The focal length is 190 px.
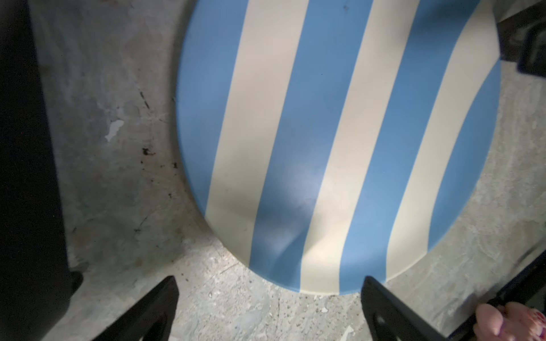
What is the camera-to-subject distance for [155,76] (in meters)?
0.091

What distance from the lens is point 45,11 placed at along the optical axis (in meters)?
0.079

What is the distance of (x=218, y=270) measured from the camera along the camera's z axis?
116 mm

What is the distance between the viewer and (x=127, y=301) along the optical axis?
4.22 inches

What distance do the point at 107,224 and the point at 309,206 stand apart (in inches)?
4.31

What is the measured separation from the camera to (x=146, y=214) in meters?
0.101

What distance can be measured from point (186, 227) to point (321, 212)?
80mm

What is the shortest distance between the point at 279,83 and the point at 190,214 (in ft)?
0.270

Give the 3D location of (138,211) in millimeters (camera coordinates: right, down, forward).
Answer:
(-68, 18, 100)

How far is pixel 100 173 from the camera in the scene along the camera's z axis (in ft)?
0.306

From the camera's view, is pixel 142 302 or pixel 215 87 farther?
pixel 215 87

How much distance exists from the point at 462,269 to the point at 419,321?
0.160 metres

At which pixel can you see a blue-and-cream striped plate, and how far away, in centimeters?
(340, 141), 11.3 centimeters

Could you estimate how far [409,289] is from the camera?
157 millimetres

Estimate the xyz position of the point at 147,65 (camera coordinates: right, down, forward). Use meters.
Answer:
(-0.057, -0.048, 0.090)

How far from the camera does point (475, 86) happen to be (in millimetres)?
125

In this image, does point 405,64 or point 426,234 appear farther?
point 426,234

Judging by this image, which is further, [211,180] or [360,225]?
[360,225]
